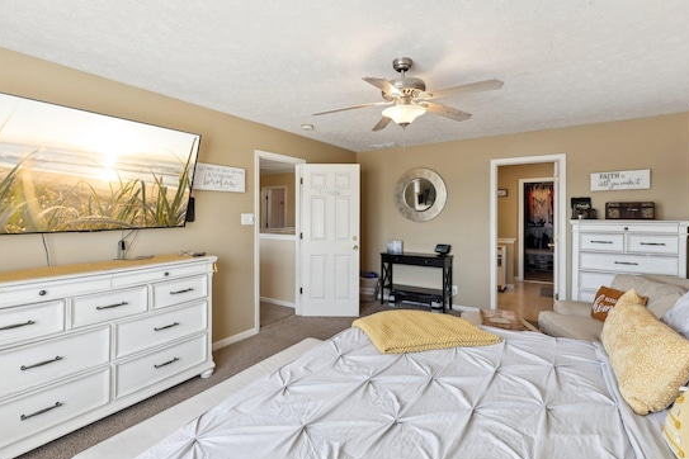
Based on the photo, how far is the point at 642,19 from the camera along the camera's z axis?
5.76 feet

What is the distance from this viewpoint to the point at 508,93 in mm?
2832

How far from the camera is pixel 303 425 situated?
1148 millimetres

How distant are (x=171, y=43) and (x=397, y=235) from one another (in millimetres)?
3936

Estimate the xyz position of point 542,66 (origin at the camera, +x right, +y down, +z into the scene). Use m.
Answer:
(1.38, -1.14, 2.32)

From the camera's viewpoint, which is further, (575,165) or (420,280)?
(420,280)

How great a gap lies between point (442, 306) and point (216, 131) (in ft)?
11.7

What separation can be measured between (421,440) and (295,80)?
242 centimetres

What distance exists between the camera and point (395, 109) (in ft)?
6.85

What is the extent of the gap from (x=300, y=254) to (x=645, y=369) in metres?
3.72

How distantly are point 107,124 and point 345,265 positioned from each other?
3.02m

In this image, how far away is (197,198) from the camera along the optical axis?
3.19 metres

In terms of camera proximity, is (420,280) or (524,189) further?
(524,189)

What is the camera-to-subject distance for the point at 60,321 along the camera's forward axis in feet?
6.51

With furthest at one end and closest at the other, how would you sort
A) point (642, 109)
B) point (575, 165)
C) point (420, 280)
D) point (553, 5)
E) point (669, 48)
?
1. point (420, 280)
2. point (575, 165)
3. point (642, 109)
4. point (669, 48)
5. point (553, 5)

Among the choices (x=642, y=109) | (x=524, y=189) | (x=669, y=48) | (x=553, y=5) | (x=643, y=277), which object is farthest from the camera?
(x=524, y=189)

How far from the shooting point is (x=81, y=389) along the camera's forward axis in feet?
6.88

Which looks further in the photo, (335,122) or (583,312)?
(335,122)

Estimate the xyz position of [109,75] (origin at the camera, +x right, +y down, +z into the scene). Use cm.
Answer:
(-176, -116, 246)

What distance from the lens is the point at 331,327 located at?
4.09m

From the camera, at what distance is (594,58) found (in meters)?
2.20

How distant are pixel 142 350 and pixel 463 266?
3.91 metres

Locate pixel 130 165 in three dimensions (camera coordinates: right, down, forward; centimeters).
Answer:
(-164, -49, 253)
